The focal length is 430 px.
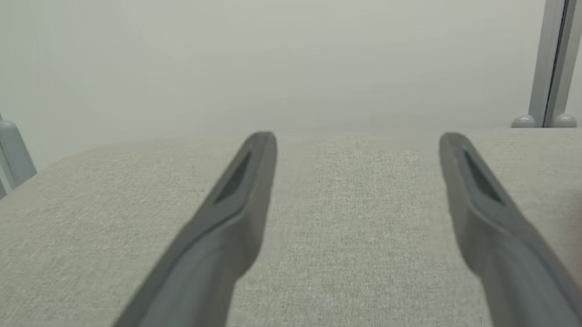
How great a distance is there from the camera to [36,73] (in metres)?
0.826

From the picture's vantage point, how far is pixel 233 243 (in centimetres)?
8.3

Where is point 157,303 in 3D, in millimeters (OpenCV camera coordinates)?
(-20, 21, 71)

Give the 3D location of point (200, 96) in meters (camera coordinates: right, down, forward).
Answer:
(-0.156, -0.120, 0.785)

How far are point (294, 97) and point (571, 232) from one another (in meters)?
0.543

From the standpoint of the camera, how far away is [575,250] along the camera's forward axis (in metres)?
0.251

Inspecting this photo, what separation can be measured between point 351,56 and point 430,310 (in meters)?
0.519

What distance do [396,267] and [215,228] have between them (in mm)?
209

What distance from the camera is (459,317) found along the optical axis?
229mm

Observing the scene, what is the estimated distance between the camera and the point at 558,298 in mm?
59

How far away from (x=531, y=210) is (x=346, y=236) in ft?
0.444

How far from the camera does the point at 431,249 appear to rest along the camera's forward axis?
0.901ft

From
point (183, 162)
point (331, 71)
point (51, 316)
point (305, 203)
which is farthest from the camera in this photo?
point (331, 71)

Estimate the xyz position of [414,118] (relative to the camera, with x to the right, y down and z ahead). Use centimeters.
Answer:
(21.7, -7.7, 72.2)

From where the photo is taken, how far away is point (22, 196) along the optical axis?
44.4 centimetres

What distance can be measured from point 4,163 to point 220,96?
53.2cm

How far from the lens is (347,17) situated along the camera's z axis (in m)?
0.652

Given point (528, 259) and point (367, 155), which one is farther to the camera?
point (367, 155)

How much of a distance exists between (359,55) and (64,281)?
20.26 inches

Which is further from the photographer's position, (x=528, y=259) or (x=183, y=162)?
(x=183, y=162)

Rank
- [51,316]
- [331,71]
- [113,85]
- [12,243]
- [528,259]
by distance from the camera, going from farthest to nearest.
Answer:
[113,85] → [331,71] → [12,243] → [51,316] → [528,259]

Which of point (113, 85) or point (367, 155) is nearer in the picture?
point (367, 155)

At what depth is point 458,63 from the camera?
651mm
